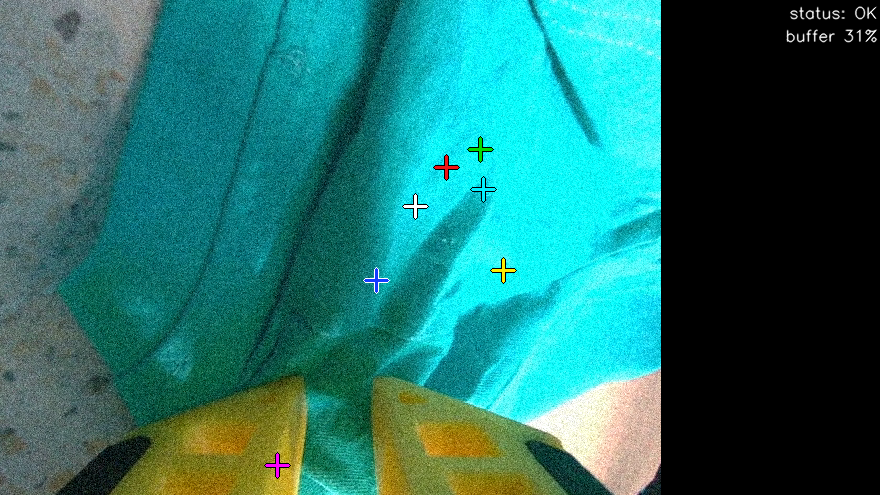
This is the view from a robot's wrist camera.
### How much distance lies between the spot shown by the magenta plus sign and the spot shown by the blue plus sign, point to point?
4.1 centimeters

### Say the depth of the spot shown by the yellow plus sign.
12.2 centimeters

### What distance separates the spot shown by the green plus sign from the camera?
9.7 centimeters

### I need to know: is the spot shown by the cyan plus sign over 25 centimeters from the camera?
nope

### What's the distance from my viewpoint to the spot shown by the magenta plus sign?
6.2 centimeters

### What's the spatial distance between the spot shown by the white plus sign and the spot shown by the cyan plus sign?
2.4 centimeters

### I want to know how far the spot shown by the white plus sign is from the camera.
8.9 centimeters

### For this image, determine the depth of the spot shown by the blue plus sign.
8.8 centimeters

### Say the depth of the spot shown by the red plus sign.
9.2 centimeters

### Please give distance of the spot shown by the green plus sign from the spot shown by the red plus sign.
1.2 centimeters

